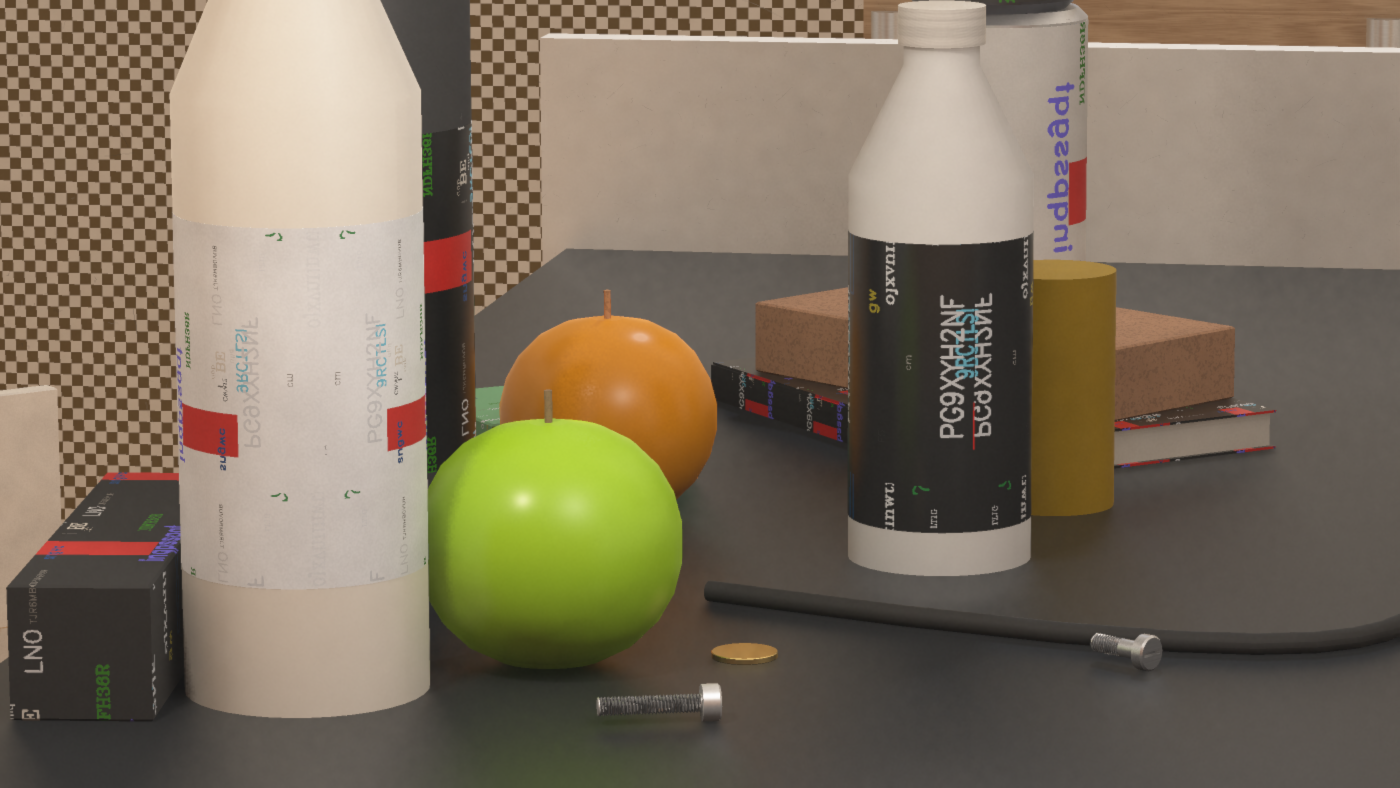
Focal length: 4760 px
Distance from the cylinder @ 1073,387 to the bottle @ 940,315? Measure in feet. 0.4 feet
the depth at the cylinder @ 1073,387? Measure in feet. 5.6 feet
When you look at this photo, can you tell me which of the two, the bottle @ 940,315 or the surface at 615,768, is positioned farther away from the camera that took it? the bottle @ 940,315
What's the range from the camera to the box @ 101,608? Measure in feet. 4.7 feet
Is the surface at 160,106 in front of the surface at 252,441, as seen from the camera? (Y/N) N
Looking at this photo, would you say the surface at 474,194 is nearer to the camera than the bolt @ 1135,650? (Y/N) N
